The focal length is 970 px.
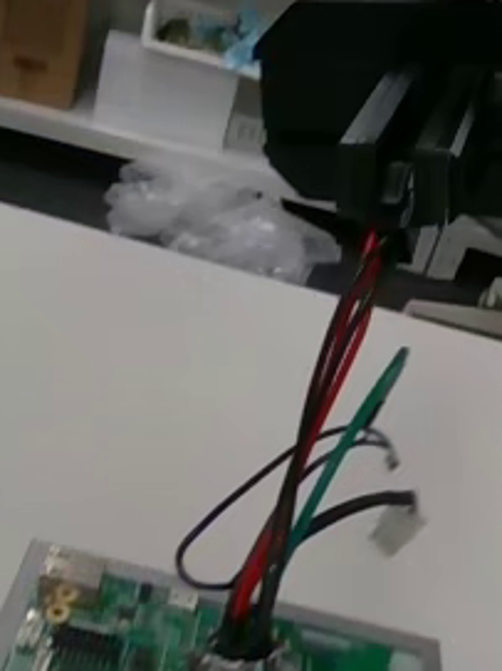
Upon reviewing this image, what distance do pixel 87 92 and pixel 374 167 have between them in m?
2.620

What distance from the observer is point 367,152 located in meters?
0.253

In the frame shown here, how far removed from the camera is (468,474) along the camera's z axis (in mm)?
813

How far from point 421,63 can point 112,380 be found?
540 mm

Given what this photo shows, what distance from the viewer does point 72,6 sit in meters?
2.495

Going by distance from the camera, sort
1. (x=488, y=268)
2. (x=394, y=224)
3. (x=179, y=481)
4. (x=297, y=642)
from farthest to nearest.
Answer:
(x=488, y=268) → (x=179, y=481) → (x=297, y=642) → (x=394, y=224)

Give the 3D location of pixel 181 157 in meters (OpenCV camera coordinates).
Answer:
(-0.184, -0.477, 2.633)

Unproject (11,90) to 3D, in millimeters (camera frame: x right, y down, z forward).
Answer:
(-635, -650, 2620)

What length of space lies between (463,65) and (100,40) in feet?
8.539

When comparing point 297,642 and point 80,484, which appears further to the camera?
point 80,484

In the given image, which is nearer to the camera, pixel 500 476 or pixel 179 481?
pixel 179 481

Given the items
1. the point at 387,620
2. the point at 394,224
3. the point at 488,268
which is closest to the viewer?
the point at 394,224

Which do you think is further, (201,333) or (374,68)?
(201,333)

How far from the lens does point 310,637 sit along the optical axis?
41.4 cm

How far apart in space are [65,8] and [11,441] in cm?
202.5

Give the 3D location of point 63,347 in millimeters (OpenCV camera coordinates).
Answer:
(-157, 11, 823)

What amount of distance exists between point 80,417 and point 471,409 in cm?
36.8

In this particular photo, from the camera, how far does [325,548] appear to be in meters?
0.694

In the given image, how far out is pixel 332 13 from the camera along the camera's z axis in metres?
0.306

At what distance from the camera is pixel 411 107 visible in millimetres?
278

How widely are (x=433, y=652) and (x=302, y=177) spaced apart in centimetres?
22.4

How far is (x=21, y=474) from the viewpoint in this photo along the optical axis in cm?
68.1

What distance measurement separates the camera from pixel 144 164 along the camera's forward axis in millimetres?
2622
